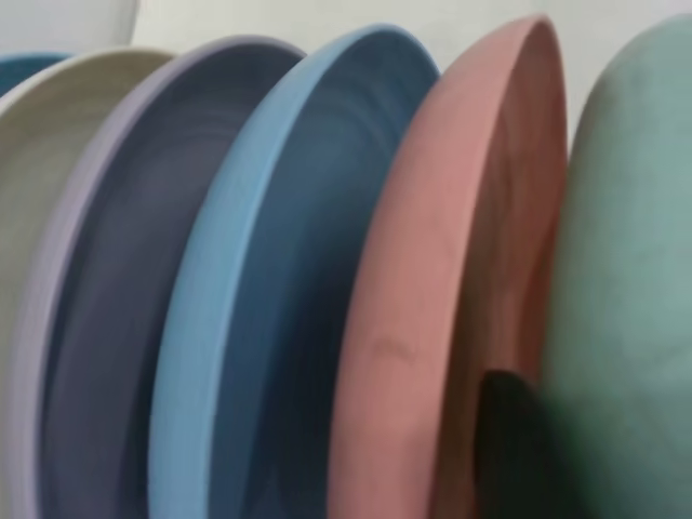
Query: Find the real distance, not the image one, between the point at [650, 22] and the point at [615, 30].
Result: 1.6 centimetres
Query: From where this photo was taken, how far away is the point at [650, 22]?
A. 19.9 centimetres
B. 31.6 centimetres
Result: B
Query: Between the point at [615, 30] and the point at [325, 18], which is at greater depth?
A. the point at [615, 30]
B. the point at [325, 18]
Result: B
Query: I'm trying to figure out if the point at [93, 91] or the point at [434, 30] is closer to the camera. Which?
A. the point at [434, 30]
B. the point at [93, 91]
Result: B
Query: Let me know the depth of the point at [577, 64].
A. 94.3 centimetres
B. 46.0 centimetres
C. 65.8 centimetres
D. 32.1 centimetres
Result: D
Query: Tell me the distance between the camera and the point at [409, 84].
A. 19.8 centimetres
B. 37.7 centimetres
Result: A
